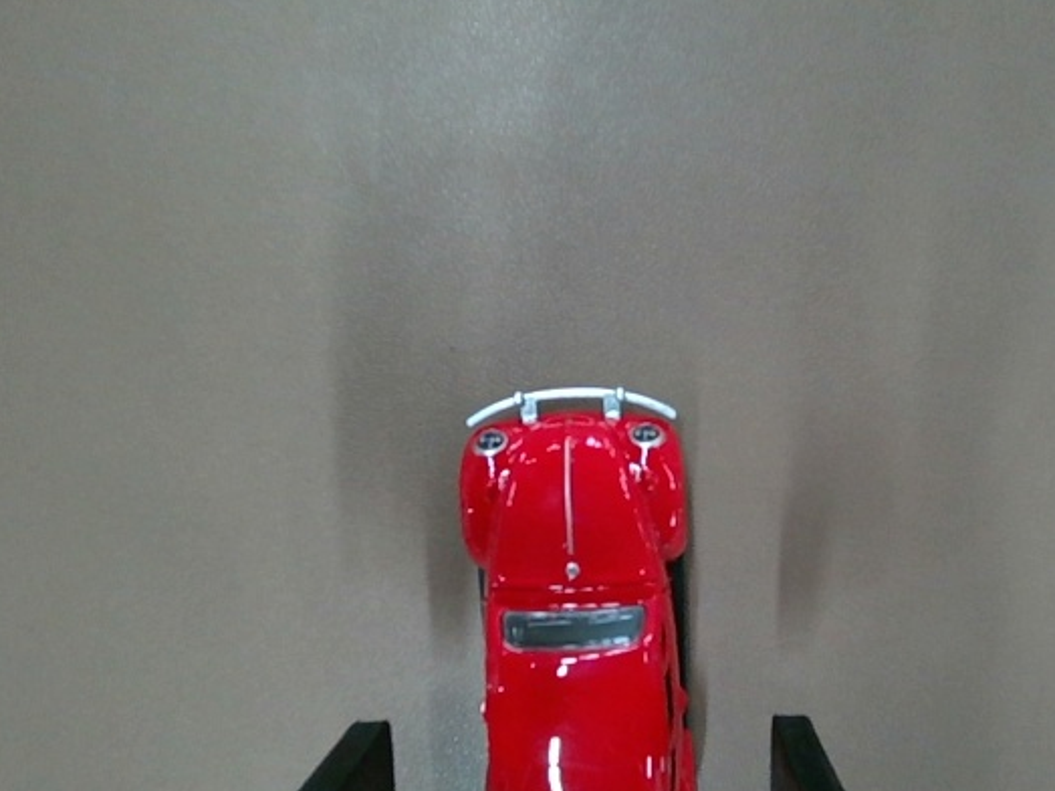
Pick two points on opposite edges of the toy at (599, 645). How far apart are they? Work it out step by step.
Actual size ≈ 3.6 cm
Endpoints: (485, 652), (676, 641)
Apparent size = √((676 - 485)² + (652 - 641)²) = 191 px
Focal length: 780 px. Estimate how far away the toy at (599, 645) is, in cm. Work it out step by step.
Distance from the camera = focal length × actual size / apparent size = 780 × 3.6 / 191 = 14.7 cm
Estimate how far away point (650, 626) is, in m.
0.144
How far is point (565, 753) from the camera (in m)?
0.143
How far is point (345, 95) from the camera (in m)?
0.159
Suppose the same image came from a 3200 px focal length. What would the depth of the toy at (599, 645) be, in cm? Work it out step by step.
Distance from the camera = focal length × actual size / apparent size = 3200 × 3.6 / 191 = 60.3 cm
